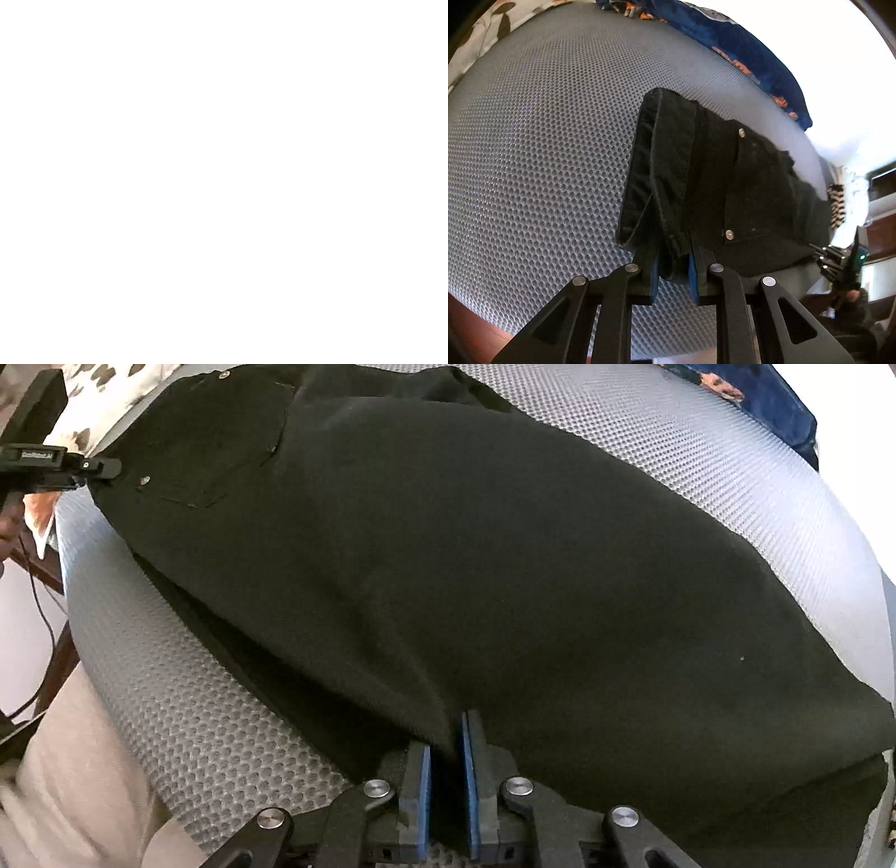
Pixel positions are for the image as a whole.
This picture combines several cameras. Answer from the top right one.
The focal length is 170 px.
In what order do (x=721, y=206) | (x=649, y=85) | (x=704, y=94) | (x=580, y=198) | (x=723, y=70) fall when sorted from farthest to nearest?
(x=723, y=70)
(x=704, y=94)
(x=649, y=85)
(x=721, y=206)
(x=580, y=198)

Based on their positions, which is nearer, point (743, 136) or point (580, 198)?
point (580, 198)

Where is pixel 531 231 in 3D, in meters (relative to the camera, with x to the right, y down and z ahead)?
(-0.111, 0.034, 0.099)

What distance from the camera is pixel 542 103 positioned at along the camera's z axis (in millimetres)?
122

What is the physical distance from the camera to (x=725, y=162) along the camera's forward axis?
0.589 ft

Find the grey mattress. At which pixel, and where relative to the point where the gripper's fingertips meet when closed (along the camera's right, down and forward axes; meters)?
(532,154), offset (-0.121, -0.064, -0.020)

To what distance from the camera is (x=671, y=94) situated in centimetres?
17.2

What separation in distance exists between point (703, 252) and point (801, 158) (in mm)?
539

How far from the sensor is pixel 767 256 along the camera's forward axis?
0.658 ft

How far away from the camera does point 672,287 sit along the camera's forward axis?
0.459ft

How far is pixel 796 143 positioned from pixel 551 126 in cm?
61.5

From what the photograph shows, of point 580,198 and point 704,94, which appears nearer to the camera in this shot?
point 580,198

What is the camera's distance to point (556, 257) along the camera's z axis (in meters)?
0.104

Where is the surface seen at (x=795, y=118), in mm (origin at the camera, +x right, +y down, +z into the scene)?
(465, -265, 485)

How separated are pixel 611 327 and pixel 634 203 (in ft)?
0.342

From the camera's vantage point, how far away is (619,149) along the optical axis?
0.156 m

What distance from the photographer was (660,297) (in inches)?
5.21

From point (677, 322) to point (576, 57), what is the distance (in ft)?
1.088
